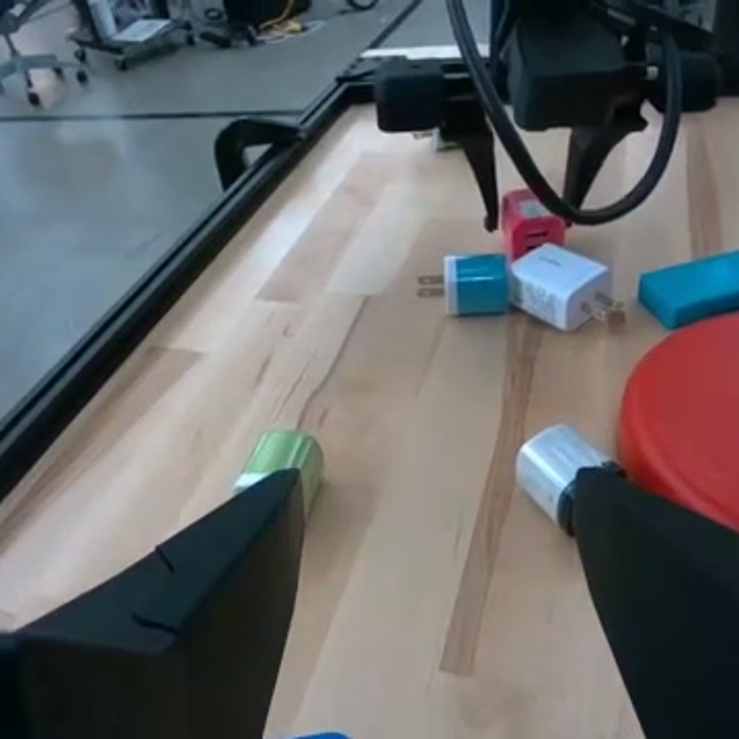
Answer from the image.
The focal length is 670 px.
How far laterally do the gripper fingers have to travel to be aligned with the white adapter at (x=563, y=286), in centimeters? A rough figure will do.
8 centimeters right, more or less.

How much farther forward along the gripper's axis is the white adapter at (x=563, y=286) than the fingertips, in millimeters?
251 millimeters.

